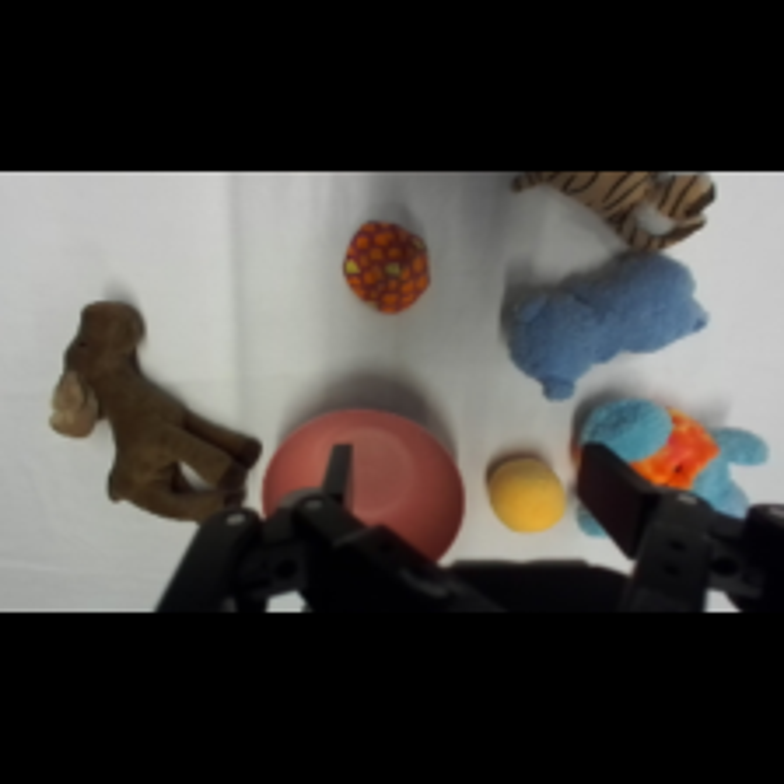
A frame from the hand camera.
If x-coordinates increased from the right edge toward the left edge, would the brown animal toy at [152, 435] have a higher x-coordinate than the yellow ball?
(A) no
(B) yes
B
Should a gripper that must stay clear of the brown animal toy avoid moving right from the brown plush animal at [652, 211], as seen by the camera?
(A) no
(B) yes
A
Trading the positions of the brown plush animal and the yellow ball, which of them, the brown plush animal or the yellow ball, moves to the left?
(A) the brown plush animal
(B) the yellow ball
A
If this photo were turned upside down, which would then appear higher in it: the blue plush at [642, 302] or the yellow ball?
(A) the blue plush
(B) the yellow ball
B
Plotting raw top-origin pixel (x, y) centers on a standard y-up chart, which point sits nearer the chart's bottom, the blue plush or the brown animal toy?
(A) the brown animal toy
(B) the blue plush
B
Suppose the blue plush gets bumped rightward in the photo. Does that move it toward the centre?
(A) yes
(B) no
B
